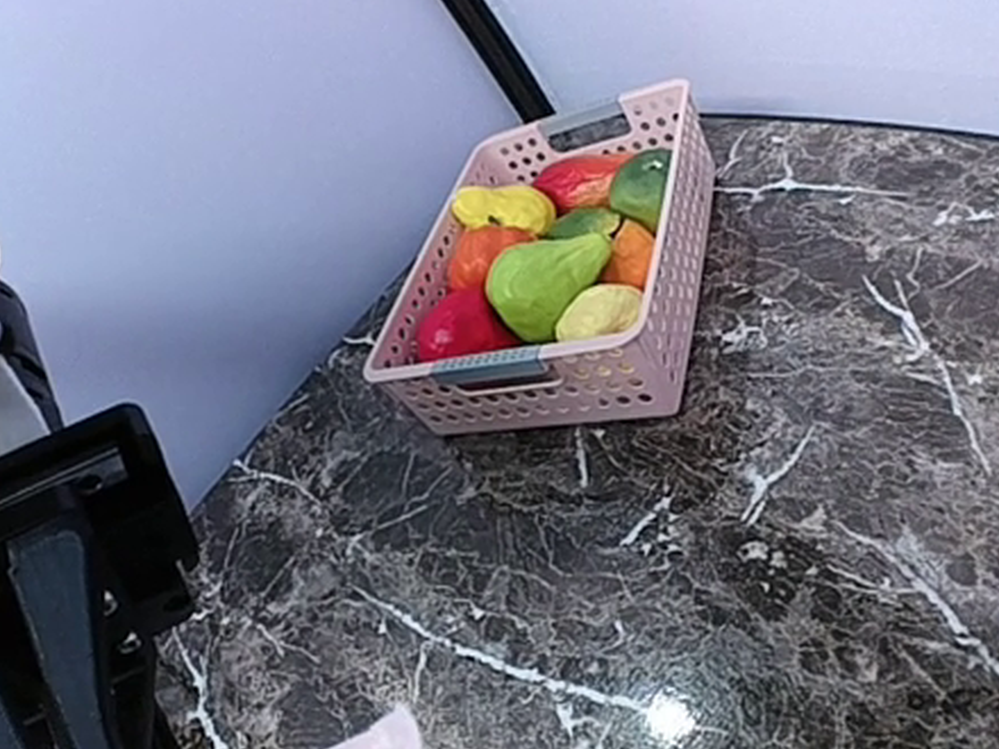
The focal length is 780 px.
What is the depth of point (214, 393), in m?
0.759
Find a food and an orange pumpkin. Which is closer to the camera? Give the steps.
Food: pixel (539, 275), depth ≈ 48.9 cm
Orange pumpkin: pixel (477, 246), depth ≈ 56.0 cm
Comparison: 48.9 < 56.0
Answer: food
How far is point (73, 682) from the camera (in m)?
0.152
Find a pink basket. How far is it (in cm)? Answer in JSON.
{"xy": [625, 375], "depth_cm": 43.9}
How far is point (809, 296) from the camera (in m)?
0.446
